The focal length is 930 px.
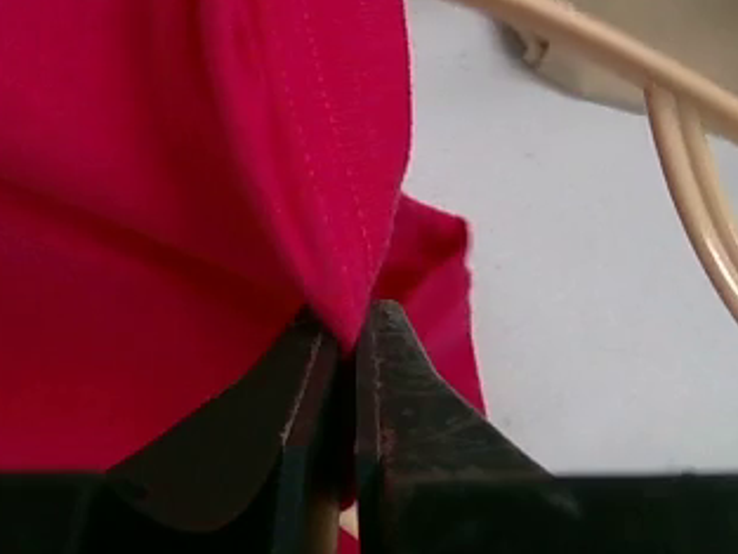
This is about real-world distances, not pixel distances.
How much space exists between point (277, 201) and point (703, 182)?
8.0 centimetres

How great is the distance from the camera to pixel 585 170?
466mm

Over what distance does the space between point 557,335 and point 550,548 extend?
1.371ft

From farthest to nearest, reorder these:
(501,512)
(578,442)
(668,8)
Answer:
(668,8), (578,442), (501,512)

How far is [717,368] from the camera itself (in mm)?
477

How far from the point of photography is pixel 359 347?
0.12 m

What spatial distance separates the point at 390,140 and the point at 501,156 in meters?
0.31

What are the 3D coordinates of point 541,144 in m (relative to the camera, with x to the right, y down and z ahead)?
(0.086, -0.066, 0.458)

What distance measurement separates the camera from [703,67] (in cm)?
49.8

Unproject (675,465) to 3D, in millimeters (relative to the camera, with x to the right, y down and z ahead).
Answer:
(150, 92, 454)

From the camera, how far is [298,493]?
0.08 metres

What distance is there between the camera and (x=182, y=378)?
0.18 metres

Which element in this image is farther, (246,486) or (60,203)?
(60,203)

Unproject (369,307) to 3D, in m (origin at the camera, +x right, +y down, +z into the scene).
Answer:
(0.000, 0.004, 0.134)

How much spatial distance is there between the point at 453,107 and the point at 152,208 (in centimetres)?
30.6

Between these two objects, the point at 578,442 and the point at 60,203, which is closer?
the point at 60,203

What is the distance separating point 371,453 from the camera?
0.09m

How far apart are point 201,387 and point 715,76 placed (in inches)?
16.32

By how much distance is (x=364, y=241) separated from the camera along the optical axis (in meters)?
0.14

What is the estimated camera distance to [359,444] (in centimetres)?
8.9

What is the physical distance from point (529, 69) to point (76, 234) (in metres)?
0.34

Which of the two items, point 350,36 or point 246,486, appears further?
point 350,36

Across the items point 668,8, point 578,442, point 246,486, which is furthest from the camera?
point 668,8
